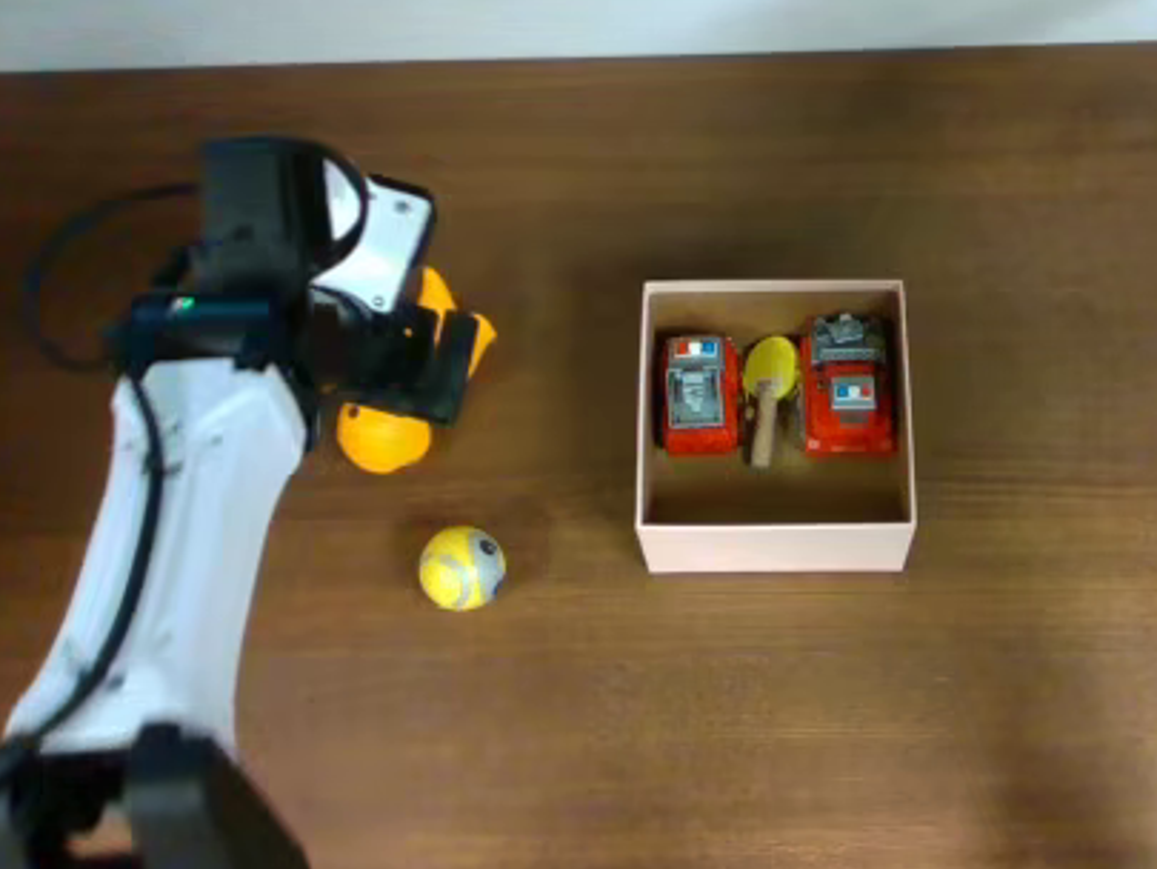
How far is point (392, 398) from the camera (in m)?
0.74
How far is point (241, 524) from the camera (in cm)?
51.6
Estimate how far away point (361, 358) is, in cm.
69.7
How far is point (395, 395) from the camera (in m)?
0.74
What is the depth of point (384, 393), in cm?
74.2
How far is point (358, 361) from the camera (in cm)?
69.3
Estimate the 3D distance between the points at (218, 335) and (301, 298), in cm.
4.9
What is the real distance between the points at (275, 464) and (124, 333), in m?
0.09
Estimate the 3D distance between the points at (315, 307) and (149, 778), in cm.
23.9
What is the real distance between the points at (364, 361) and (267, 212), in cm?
11.5
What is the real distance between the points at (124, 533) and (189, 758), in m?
0.11
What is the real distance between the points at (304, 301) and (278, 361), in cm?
3.7
